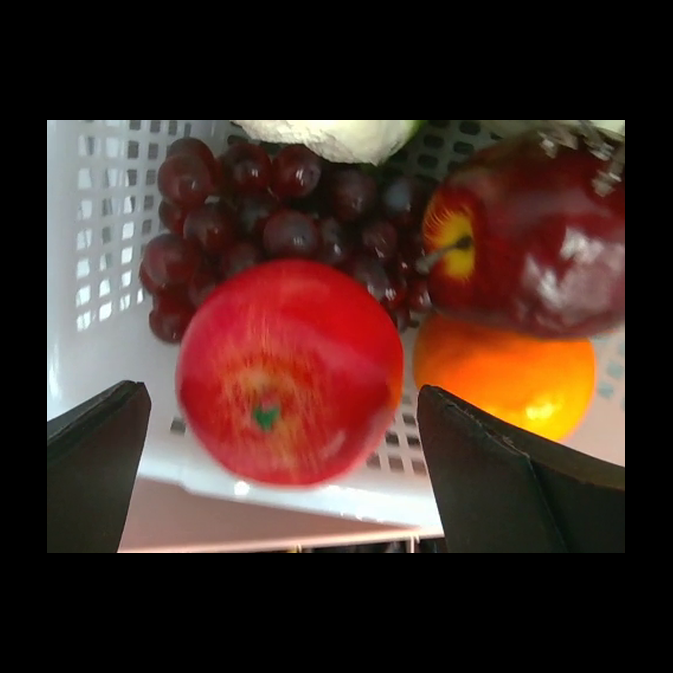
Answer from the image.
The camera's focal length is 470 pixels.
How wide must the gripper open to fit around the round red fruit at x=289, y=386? About 0.073 m, judging by the image.
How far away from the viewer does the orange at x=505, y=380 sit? Maybe 0.188 m.
